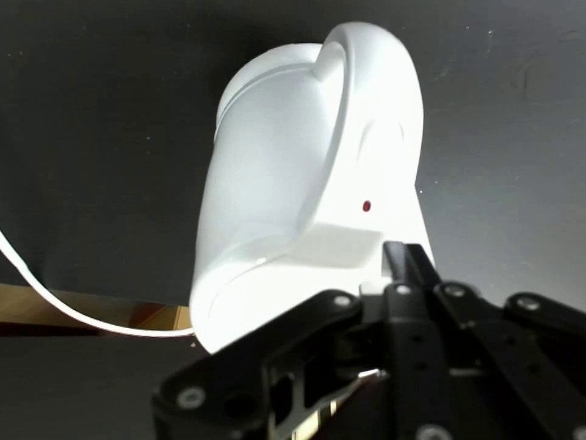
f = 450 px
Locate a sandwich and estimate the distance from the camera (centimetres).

There isn't a sandwich in this view.

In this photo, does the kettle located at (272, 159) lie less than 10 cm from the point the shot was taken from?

no

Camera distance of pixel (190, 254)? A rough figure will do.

The z-distance from the camera to pixel (190, 254) is 44 cm.

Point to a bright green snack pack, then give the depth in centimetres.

I can't answer that: there isn't a bright green snack pack in the photo.

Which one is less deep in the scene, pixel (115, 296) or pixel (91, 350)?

Between pixel (115, 296) and pixel (91, 350), the one more in the foreground is pixel (115, 296).

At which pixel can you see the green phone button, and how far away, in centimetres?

I don't see a green phone button.

